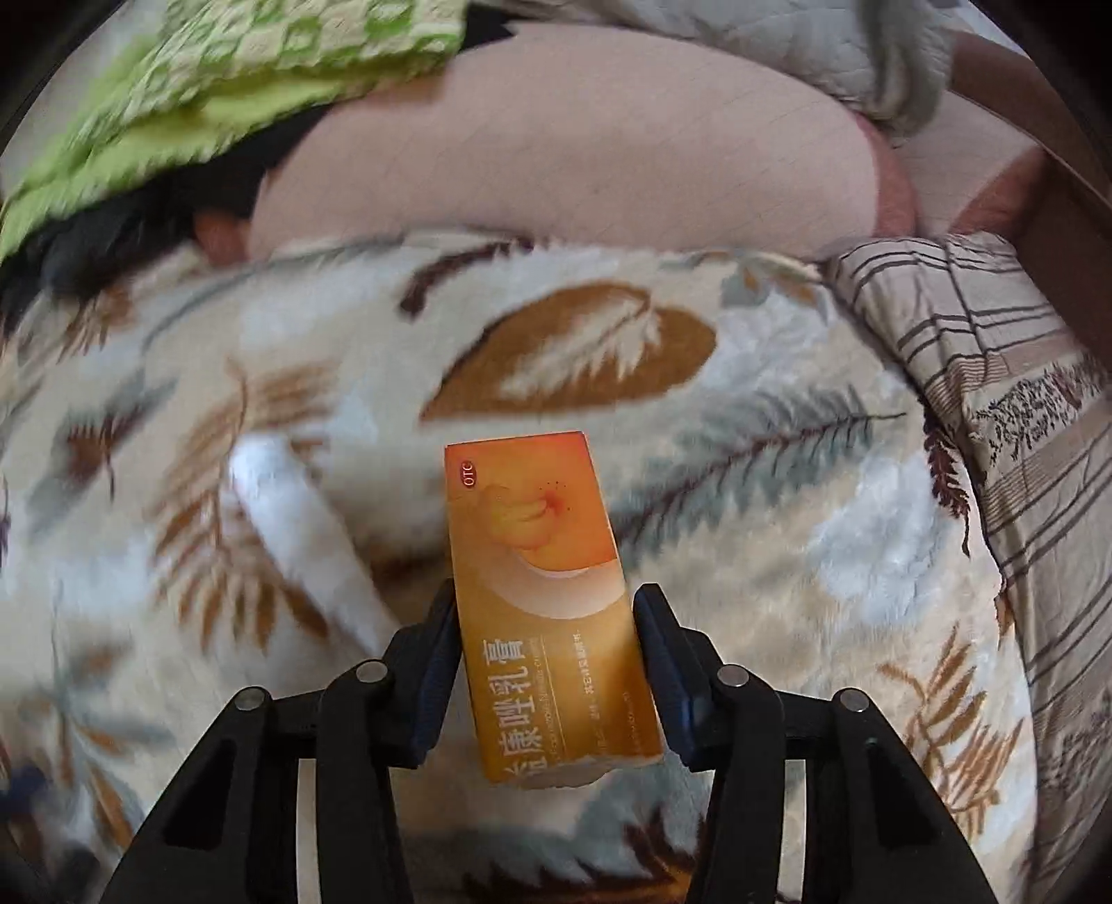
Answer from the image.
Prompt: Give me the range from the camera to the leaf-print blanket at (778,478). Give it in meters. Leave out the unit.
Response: 0.174

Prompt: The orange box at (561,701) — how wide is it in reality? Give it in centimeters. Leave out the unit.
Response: 4.3

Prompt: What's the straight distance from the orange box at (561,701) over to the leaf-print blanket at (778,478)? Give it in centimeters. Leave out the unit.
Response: 14.1

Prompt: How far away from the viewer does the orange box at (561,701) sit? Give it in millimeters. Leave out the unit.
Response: 92

